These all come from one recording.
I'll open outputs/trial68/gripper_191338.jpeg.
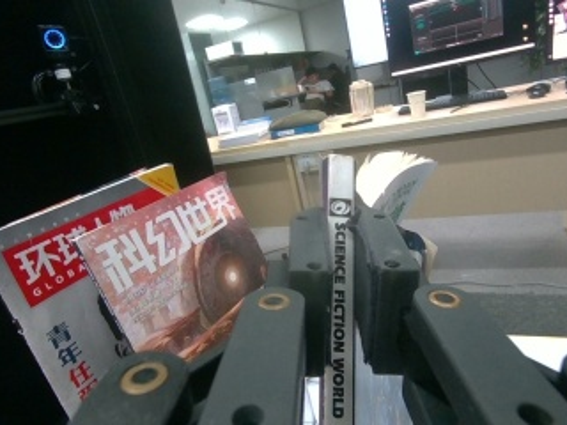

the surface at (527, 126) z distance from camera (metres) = 1.32
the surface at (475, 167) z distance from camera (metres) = 1.44
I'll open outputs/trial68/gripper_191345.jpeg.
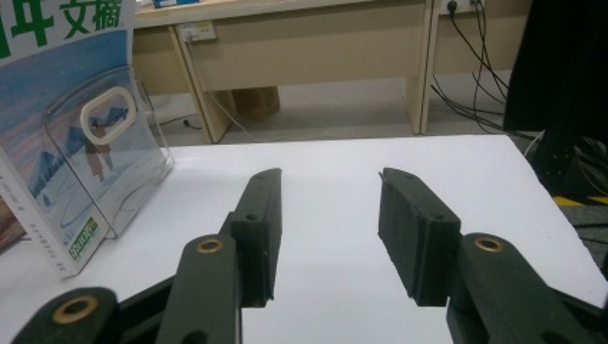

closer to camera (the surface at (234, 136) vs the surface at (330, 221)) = surface at (330, 221)
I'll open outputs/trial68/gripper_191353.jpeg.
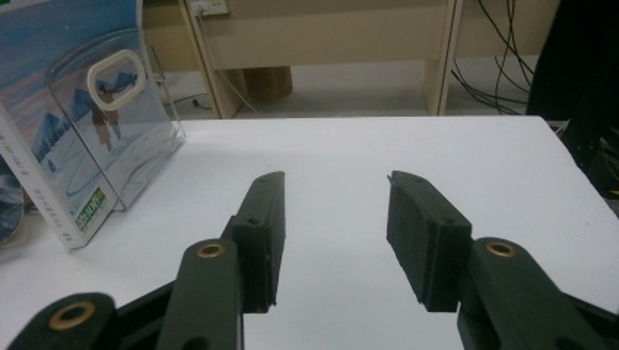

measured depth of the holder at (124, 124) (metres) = 0.33
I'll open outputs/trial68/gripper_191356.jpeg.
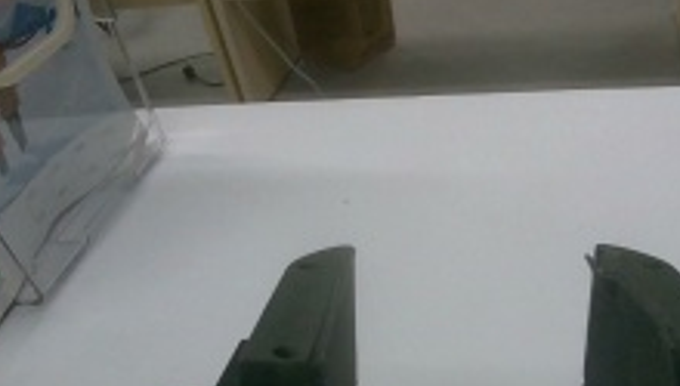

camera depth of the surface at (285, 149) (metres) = 0.41
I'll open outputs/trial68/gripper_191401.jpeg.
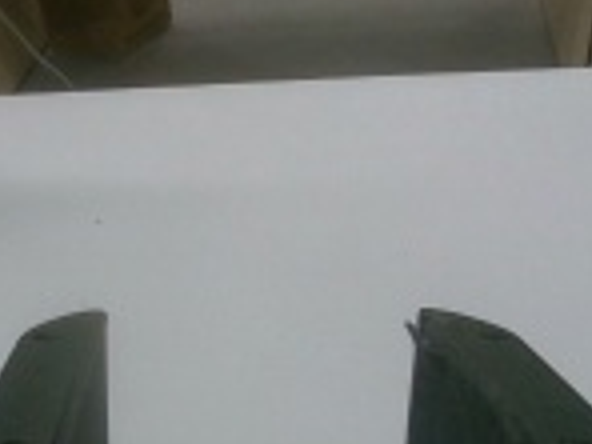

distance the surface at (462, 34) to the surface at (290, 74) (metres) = 0.38
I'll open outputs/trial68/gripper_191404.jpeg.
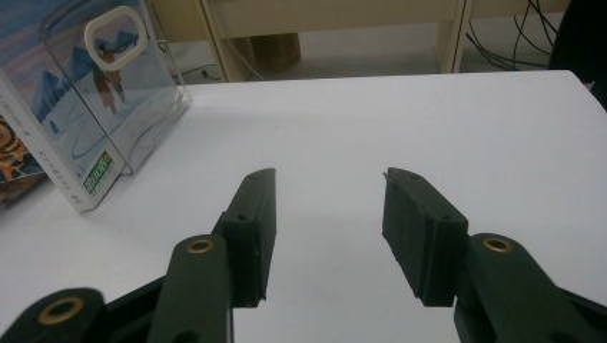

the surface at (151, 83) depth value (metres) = 0.35
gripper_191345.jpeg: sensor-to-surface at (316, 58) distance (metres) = 1.50
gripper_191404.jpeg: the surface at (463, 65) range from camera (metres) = 1.69
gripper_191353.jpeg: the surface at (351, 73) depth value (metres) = 2.29
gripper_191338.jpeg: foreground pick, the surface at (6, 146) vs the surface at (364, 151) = surface at (6, 146)
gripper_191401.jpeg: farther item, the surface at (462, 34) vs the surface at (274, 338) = surface at (462, 34)
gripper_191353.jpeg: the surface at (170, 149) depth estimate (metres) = 0.41
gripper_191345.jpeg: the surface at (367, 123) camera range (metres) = 1.86
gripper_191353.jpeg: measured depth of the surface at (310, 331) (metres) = 0.21
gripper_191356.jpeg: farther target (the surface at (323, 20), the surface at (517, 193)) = surface at (323, 20)
